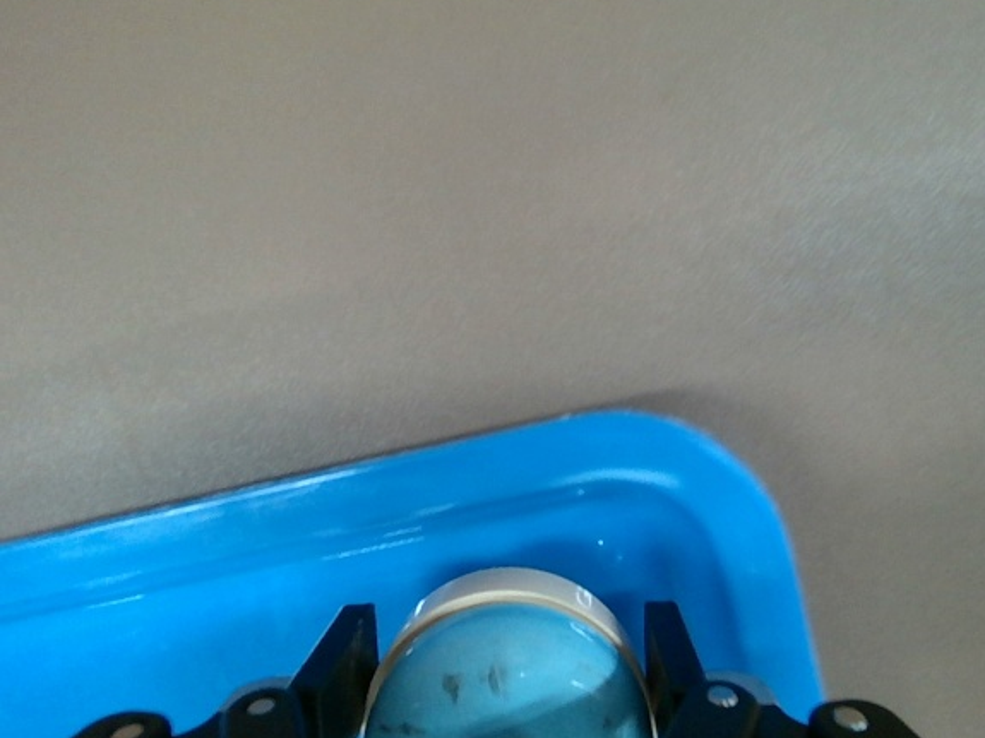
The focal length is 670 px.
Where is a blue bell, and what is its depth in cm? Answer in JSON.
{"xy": [509, 694], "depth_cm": 12.4}
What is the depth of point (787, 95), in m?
0.161
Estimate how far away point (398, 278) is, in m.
0.173
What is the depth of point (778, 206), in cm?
16.3
